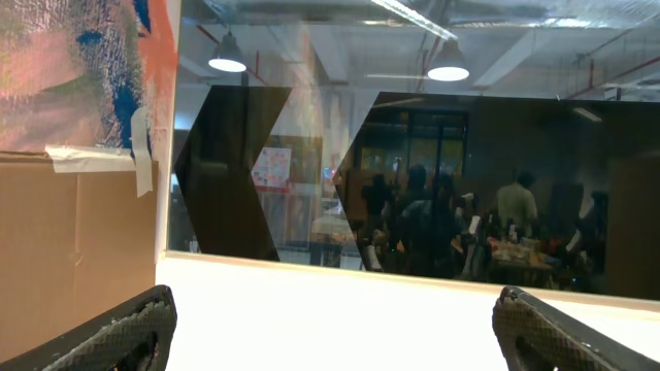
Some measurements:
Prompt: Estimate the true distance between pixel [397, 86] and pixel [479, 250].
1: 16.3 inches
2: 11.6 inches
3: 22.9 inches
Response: 1

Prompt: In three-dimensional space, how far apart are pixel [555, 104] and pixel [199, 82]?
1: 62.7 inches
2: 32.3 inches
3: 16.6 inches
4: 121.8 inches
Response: 2

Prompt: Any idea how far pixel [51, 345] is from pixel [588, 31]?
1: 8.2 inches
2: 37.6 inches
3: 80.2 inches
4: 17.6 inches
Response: 2

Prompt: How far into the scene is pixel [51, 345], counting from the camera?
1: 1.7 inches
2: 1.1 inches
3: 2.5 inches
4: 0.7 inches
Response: 3

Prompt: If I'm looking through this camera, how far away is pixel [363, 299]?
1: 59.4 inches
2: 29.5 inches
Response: 2

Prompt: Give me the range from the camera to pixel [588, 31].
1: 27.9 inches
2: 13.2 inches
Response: 1

